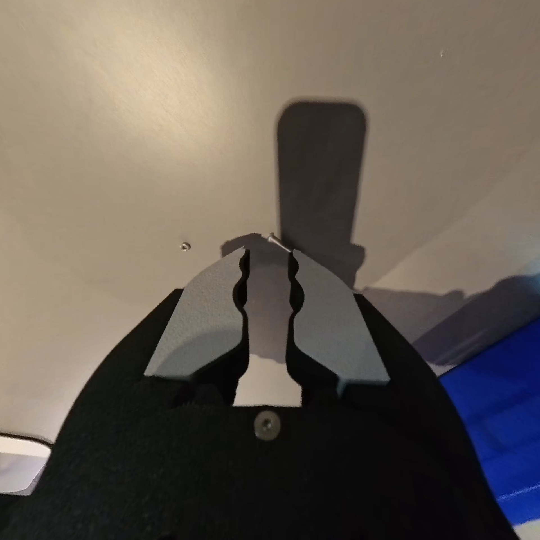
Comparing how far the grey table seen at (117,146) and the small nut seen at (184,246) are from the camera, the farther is the small nut.
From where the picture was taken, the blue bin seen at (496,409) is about 21.6cm away.
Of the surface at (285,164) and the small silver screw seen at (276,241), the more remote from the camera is the small silver screw seen at (276,241).
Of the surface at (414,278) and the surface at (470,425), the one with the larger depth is the surface at (470,425).
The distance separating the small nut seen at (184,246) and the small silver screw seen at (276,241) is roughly 6.1cm.
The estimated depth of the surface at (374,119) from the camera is 12.4cm.
